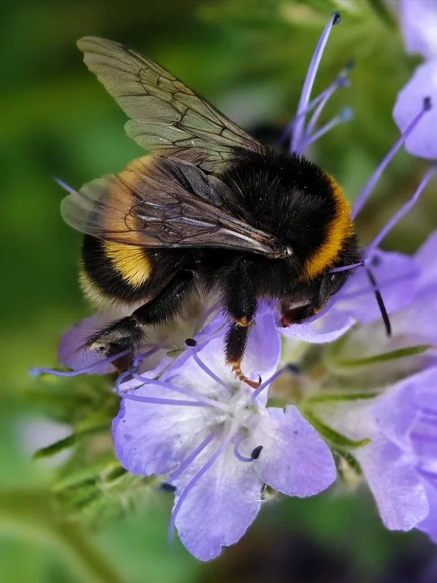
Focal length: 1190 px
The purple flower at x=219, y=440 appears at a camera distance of 7 centimeters.
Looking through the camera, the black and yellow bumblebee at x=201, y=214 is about 6 centimeters away.
